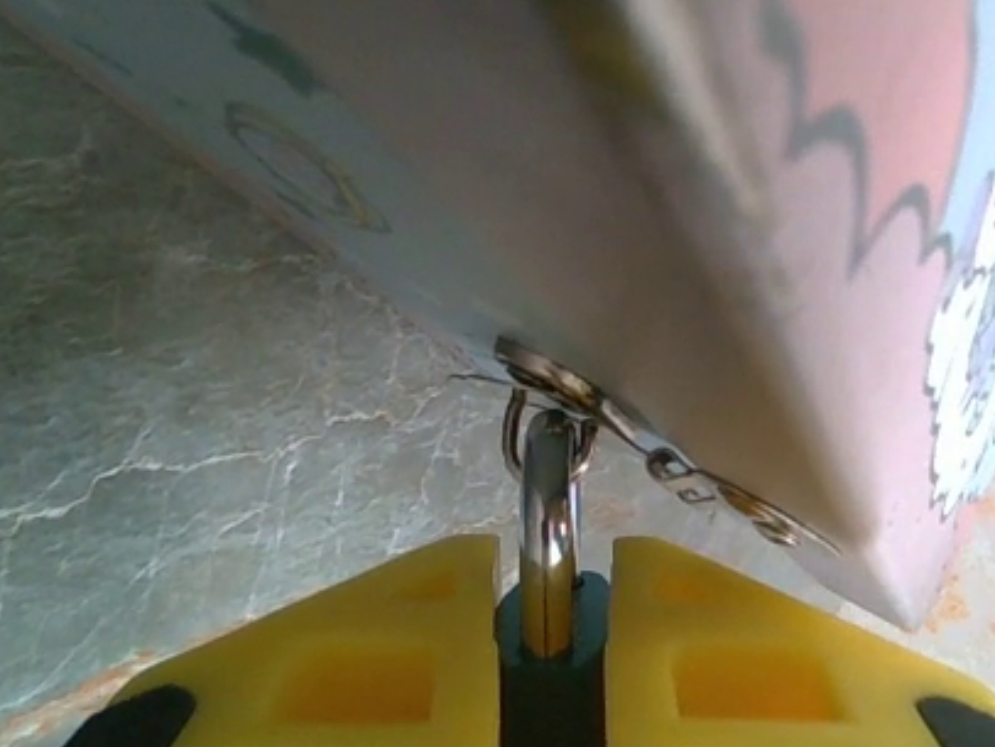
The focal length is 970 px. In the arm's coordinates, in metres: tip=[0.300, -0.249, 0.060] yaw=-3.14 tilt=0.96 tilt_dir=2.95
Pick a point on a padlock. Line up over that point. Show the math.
Padlock: at (547, 505)
Spot straight below the gripper: (229, 388)
Gap right in the picture ≈ -0.002 m
Gap up in the picture ≈ 0.015 m, ignoring height (the point only appears below the landing spot because of the viewpoint)
Picture right, in the arm's axes = (cos(yaw), sin(yaw)) = (cos(-3.14), sin(-3.14)) = (-1.000, -0.002)
Picture up, in the arm's axes = (-sin(yaw), cos(yaw)) = (0.002, -1.000)
Move = gap right × picture right + gap up × picture up = -0.002 × (-1.000, -0.002) + 0.015 × (0.002, -1.000) = (0.002, -0.015) m
New position = tip + move = (0.300, -0.249) + (0.002, -0.015) = (0.302, -0.264) m
Distance to move = √(0.002² + (-0.015)²) = 0.015 m
Lined up before the move (within 0.02 m)? 0.015 < 0.02, so yes
